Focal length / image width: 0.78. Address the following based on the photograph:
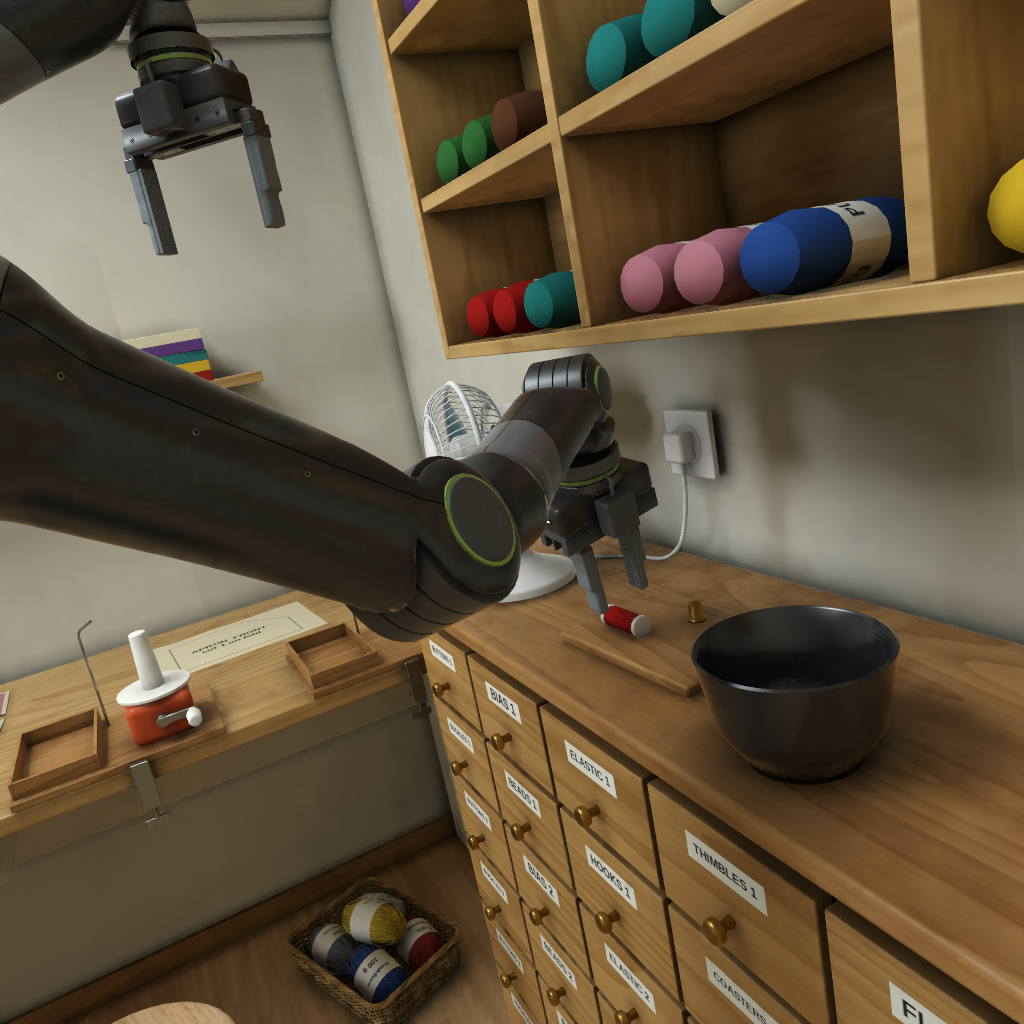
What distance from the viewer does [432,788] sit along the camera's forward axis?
206.7 centimetres

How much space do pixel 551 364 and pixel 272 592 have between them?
4.212 ft

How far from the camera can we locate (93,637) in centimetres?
166.5

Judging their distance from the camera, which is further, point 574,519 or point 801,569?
point 801,569

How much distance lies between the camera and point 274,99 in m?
1.69

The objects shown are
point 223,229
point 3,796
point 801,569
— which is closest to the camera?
point 801,569

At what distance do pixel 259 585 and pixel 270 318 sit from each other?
0.58 m

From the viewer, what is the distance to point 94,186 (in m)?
1.56

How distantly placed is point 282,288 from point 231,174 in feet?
0.79

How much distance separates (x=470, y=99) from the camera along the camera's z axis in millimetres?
1088

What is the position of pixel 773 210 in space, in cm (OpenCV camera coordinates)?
(25.8, -29.8, 80.0)

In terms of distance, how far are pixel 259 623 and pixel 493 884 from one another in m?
0.74

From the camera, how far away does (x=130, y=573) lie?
5.516 ft

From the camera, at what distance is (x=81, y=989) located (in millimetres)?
1731

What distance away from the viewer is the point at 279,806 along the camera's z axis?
1.89 m

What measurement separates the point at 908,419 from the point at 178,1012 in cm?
116.9

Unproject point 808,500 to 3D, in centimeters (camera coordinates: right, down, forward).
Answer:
(32.1, -1.2, 87.7)

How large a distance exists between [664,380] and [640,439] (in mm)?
109

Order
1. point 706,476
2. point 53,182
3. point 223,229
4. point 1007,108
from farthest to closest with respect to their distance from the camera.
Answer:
point 223,229 > point 53,182 > point 706,476 > point 1007,108

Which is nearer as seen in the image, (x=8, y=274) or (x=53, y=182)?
(x=8, y=274)

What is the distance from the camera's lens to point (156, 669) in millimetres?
1183

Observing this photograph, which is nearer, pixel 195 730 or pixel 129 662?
pixel 195 730

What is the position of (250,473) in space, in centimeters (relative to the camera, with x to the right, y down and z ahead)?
(-11.6, -1.7, 36.0)
